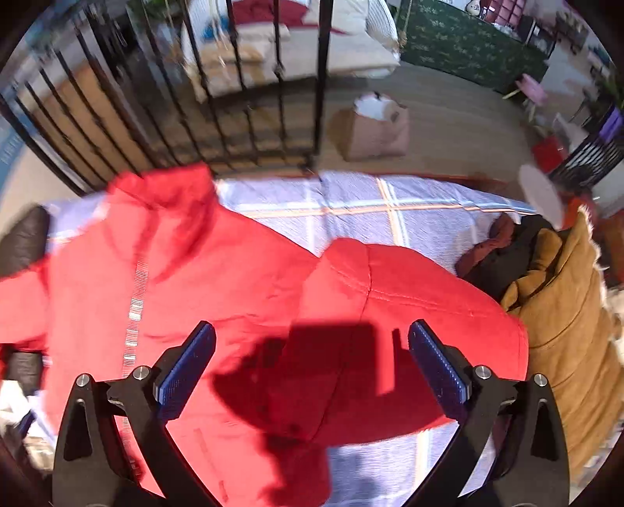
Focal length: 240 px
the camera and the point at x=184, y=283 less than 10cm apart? no
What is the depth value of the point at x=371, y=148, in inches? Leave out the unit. 38.1
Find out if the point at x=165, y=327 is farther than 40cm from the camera no
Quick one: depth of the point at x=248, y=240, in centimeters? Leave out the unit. 28.6
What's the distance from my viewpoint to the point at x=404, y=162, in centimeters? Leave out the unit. 103.0
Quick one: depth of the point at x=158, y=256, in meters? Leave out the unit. 0.259
